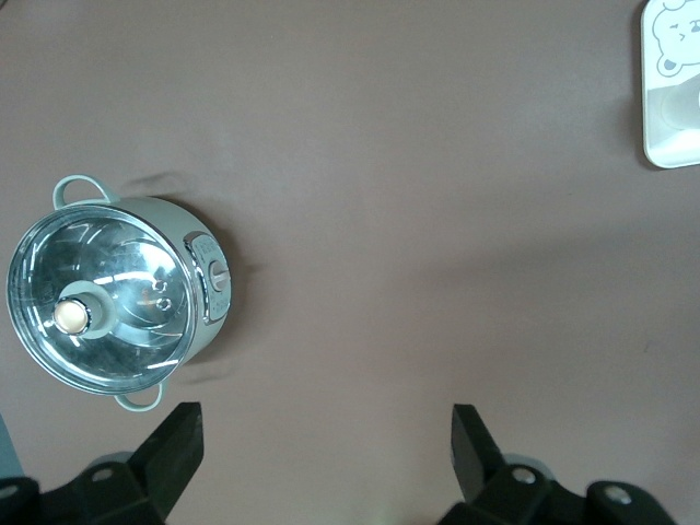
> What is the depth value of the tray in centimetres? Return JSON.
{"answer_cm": 55.5}
